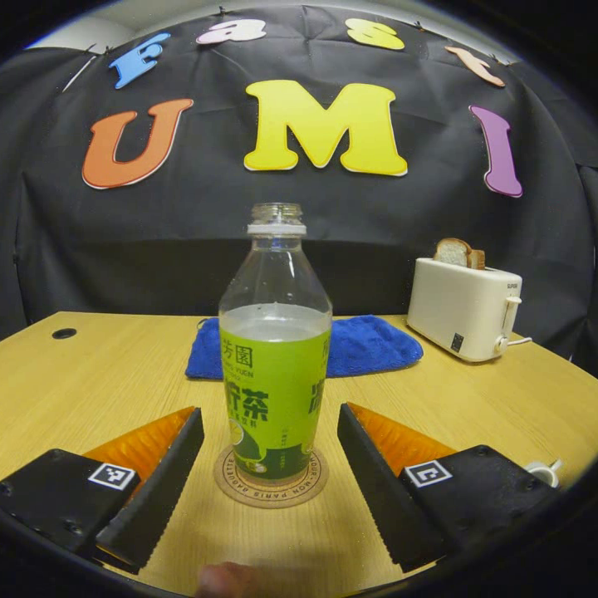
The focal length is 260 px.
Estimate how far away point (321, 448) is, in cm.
18.6
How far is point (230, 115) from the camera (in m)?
0.43
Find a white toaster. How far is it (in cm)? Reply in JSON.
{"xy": [465, 297], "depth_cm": 31.0}
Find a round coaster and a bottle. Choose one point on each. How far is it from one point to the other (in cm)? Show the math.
Round coaster: pixel (258, 495), depth ≈ 13.4 cm
Bottle: pixel (273, 301), depth ≈ 11.2 cm
Difference across the image ≈ 14.6 cm
Depth difference = 13.4 - 11.2 = 2.2 cm
Total distance = √(difference across the image² + depth difference²) = √(14.6² + 2.2²) = 14.8 cm
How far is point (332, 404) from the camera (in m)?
0.25
